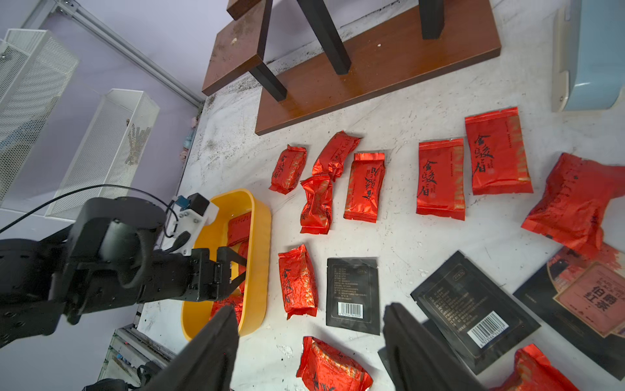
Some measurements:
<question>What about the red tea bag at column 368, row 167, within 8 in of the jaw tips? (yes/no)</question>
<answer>no</answer>
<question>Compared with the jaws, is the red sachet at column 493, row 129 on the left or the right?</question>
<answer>right</answer>
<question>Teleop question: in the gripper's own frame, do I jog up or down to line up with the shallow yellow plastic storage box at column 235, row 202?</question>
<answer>down</answer>
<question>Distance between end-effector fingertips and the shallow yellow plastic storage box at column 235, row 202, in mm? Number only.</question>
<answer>405</answer>
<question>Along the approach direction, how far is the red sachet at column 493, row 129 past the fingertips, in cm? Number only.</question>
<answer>22.0</answer>
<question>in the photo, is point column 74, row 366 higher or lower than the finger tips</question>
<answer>lower</answer>
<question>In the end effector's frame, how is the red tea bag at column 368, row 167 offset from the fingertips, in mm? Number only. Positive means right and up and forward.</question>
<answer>(92, -37, 267)</answer>
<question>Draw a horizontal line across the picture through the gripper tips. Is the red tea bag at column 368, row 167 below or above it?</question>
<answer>above</answer>
